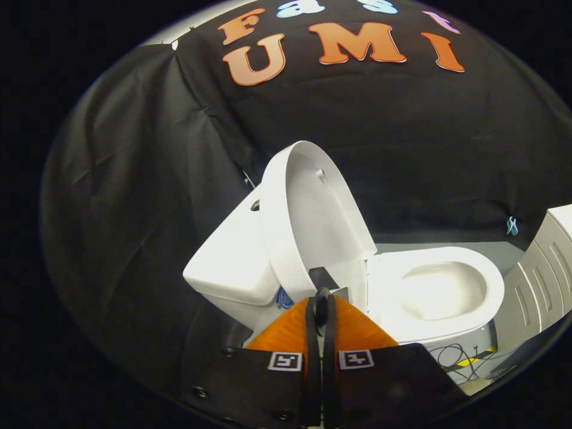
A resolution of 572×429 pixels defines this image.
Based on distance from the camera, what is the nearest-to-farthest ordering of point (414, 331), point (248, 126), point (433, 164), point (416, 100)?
point (414, 331) < point (416, 100) < point (433, 164) < point (248, 126)

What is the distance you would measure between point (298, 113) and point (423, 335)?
1026 mm

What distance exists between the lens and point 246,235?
264 mm

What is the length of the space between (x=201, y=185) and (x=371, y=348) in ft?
3.115

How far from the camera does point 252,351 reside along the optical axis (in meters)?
0.068

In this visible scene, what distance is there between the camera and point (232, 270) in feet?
0.708

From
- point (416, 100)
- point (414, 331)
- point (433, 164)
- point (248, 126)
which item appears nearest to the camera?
point (414, 331)

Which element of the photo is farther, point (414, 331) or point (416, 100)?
point (416, 100)

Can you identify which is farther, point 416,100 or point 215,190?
point 215,190

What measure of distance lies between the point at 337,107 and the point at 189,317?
130.6 centimetres

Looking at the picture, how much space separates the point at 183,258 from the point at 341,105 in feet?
3.455

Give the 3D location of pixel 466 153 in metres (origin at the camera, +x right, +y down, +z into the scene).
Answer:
(0.847, -0.367, 0.595)

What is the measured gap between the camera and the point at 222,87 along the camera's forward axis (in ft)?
2.636

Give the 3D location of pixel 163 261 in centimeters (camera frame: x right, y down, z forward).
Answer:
(-55.5, 22.5, 71.8)

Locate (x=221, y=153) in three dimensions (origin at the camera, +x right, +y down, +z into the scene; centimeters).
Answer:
(-33.8, -35.2, 91.3)

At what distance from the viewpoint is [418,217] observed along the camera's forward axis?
0.960 metres

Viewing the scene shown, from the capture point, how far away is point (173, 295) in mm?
709

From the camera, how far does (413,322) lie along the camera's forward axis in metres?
0.285

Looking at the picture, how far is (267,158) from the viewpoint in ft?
3.435

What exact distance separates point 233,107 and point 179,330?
1.314m

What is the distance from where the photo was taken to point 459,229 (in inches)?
34.67

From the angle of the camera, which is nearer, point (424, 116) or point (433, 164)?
point (424, 116)

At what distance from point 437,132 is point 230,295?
998 millimetres
